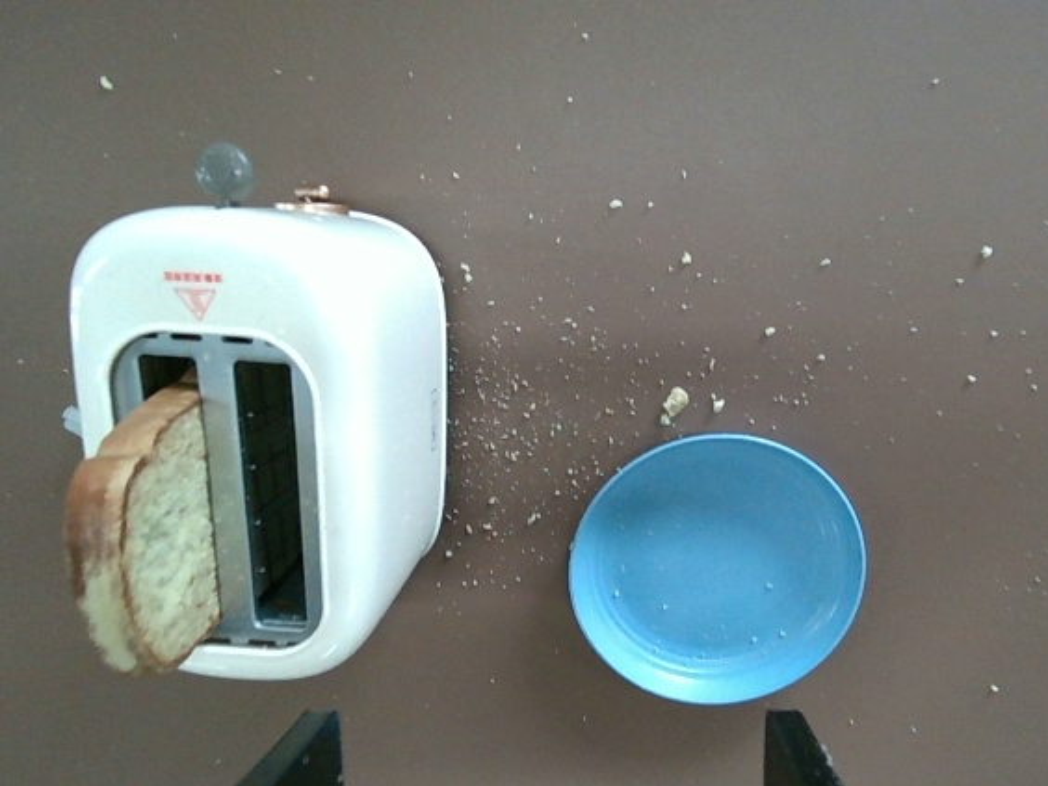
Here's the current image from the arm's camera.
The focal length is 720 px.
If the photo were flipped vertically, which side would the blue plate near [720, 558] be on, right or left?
Right
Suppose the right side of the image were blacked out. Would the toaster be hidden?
No
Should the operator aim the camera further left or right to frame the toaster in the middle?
Left
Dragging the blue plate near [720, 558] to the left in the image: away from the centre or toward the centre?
Toward the centre
